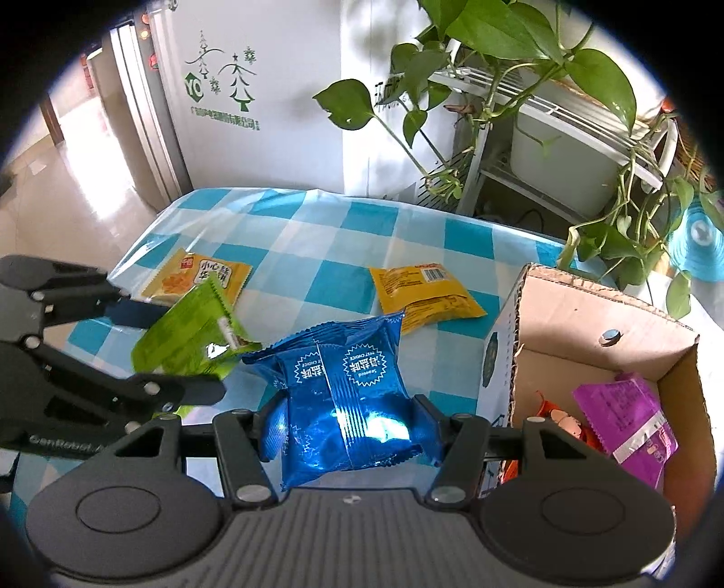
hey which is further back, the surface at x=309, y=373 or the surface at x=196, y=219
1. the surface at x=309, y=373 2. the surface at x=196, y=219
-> 2. the surface at x=196, y=219
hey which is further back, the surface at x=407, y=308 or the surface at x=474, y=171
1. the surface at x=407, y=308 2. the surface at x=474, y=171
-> 2. the surface at x=474, y=171
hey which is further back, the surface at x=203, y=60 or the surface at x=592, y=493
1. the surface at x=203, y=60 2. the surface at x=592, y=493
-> 1. the surface at x=203, y=60
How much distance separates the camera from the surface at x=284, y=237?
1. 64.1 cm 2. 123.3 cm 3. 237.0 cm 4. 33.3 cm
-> 4. 33.3 cm
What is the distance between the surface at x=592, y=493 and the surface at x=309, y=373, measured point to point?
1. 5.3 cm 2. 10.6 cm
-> 2. 10.6 cm
